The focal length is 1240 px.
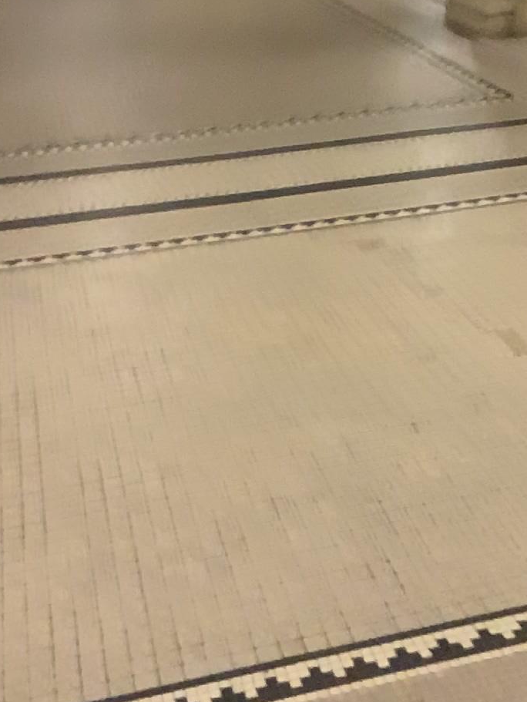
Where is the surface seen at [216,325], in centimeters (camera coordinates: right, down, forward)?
(-14, -8, 362)

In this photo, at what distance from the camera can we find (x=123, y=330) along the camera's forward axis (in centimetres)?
362

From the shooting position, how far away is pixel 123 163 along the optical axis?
5.00m

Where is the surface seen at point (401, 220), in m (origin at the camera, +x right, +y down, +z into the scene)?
(0.49, -0.46, 4.34)

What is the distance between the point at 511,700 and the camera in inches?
83.4

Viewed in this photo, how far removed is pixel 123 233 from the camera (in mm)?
4410

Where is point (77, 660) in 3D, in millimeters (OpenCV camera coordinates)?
(-329, 550, 2307)

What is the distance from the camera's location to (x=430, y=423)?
2996 millimetres

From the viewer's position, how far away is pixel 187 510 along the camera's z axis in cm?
272

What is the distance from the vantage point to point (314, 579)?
8.10ft

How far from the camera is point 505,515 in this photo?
2.62 meters

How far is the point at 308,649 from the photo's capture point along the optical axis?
228 cm
